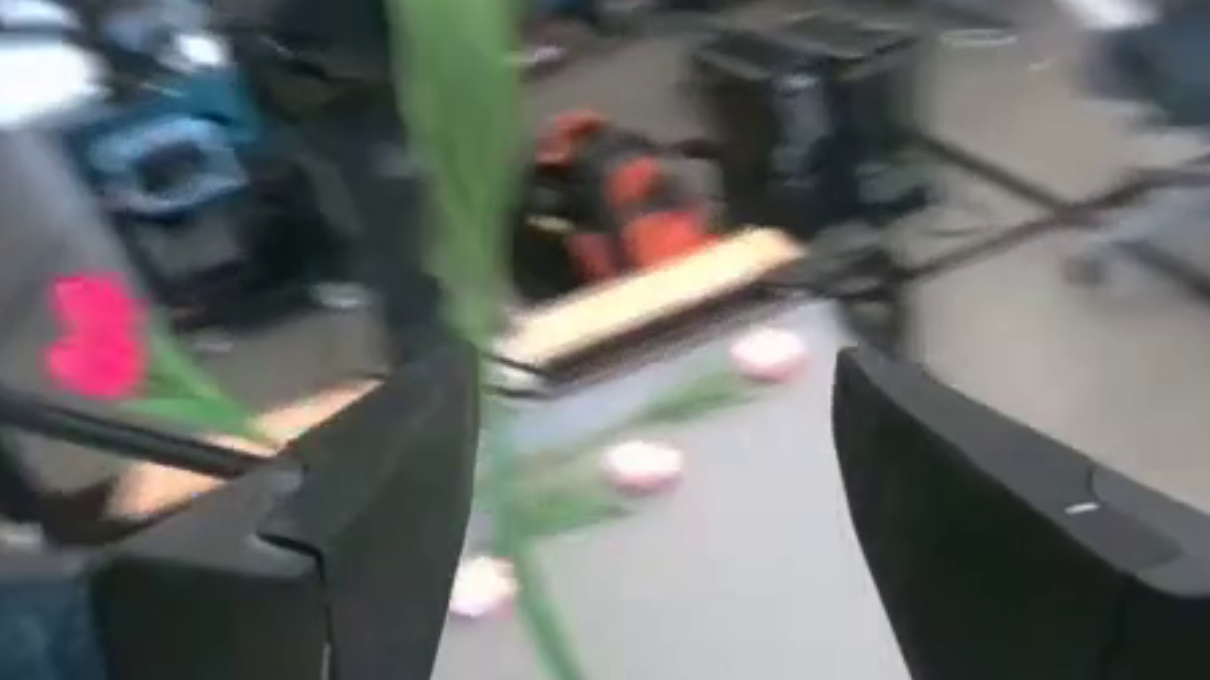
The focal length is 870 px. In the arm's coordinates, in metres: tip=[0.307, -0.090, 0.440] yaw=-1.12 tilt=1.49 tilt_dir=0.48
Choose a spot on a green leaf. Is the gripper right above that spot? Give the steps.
Green leaf: at (466, 9)
Going straight down, the gripper lands: below the image
Offset right in the image ≈ -0.019 m
Offset up in the image ≈ 0.056 m
Image right, in the arm's axes = (cos(yaw), sin(yaw)) = (cos(-1.12), sin(-1.12)) = (0.436, -0.900)
Image up, in the arm's axes = (-sin(yaw), cos(yaw)) = (0.900, 0.436)
Move = offset right * image right + offset up * image up = -0.019 * (0.436, -0.900) + 0.056 * (0.900, 0.436) = (0.042, 0.042) m
Target = tip + move = (0.307, -0.090) + (0.042, 0.042) = (0.349, -0.048) m
Length of the move = sqrt(0.042^2 + 0.042^2) = 0.059 m
Lined up (within 0.02 m)? 0.059 >= 0.02, so no
